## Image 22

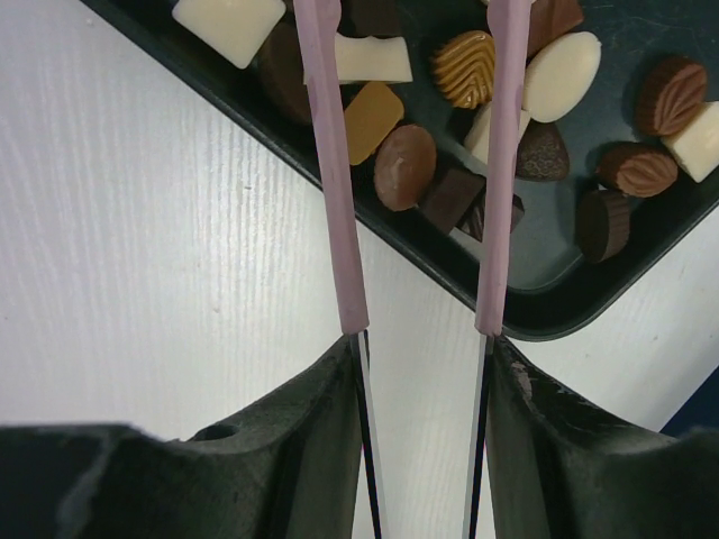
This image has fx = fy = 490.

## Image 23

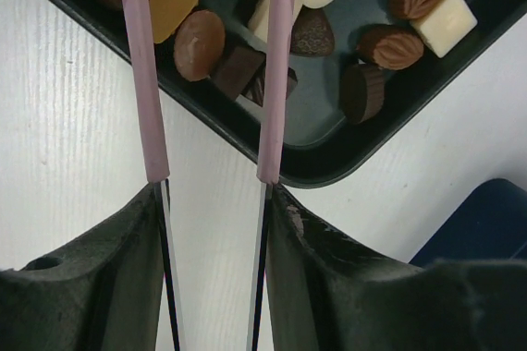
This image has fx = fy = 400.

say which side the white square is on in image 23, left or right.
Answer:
right
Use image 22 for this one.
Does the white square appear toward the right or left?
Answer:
right
